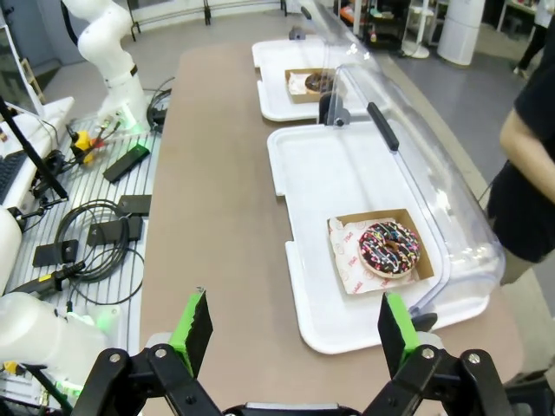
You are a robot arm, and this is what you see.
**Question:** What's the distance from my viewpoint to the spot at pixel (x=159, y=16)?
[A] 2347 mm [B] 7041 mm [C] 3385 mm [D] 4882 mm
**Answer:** C

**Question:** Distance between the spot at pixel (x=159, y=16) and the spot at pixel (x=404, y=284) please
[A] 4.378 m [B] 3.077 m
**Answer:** A

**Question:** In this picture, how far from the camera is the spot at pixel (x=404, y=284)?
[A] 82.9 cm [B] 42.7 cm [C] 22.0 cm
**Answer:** B

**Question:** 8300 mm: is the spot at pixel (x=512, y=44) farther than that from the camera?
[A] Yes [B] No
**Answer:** B

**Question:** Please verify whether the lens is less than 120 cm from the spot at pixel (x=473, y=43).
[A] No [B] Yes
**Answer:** A

